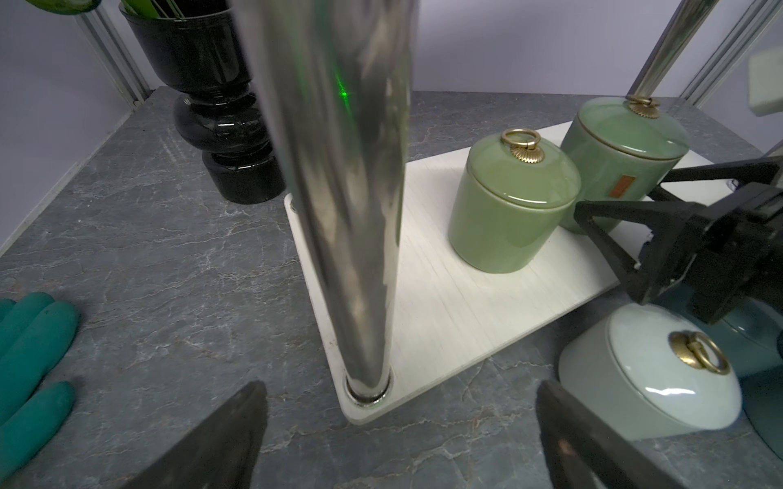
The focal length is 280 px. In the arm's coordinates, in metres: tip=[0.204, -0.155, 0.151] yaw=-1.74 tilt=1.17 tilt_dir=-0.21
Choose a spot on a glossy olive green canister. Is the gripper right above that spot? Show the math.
Glossy olive green canister: at (518, 190)
Spot straight below the gripper: (378, 444)
Error right in the image: about 0.076 m
Error up in the image: about 0.106 m
Image right, in the arm's axes = (cos(yaw), sin(yaw)) = (cos(-1.74), sin(-1.74)) = (-0.168, -0.986)
Image up, in the arm's axes = (-sin(yaw), cos(yaw)) = (0.986, -0.168)
Move = error right * image right + error up * image up = 0.076 * (-0.168, -0.986) + 0.106 * (0.986, -0.168) = (0.092, -0.093) m
Target = tip + move = (0.204, -0.155) + (0.092, -0.093) = (0.296, -0.248) m
Length of the move = sqrt(0.092^2 + (-0.093)^2) = 0.131 m
Lined up (within 0.02 m)? 0.131 >= 0.02, so no
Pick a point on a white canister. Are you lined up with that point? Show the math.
White canister: at (645, 369)
Spot straight below the gripper: (378, 444)
Error right in the image: about 0.157 m
Error up in the image: about 0.027 m
Image right, in the arm's axes = (cos(yaw), sin(yaw)) = (cos(-1.74), sin(-1.74)) = (-0.168, -0.986)
Image up, in the arm's axes = (-sin(yaw), cos(yaw)) = (0.986, -0.168)
Move = error right * image right + error up * image up = 0.157 * (-0.168, -0.986) + 0.027 * (0.986, -0.168) = (0.000, -0.159) m
Target = tip + move = (0.204, -0.155) + (0.000, -0.159) = (0.204, -0.314) m
Length of the move = sqrt(0.000^2 + (-0.159)^2) = 0.159 m
Lined up (within 0.02 m)? 0.159 >= 0.02, so no
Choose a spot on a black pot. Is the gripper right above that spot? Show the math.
Black pot: at (191, 48)
Spot straight below the gripper: (378, 444)
Error right in the image: about -0.166 m
Error up in the image: about 0.234 m
Image right, in the arm's axes = (cos(yaw), sin(yaw)) = (cos(-1.74), sin(-1.74)) = (-0.168, -0.986)
Image up, in the arm's axes = (-sin(yaw), cos(yaw)) = (0.986, -0.168)
Move = error right * image right + error up * image up = -0.166 * (-0.168, -0.986) + 0.234 * (0.986, -0.168) = (0.259, 0.124) m
Target = tip + move = (0.204, -0.155) + (0.259, 0.124) = (0.463, -0.031) m
Length of the move = sqrt(0.259^2 + 0.124^2) = 0.287 m
Lined up (within 0.02 m)? 0.287 >= 0.02, so no
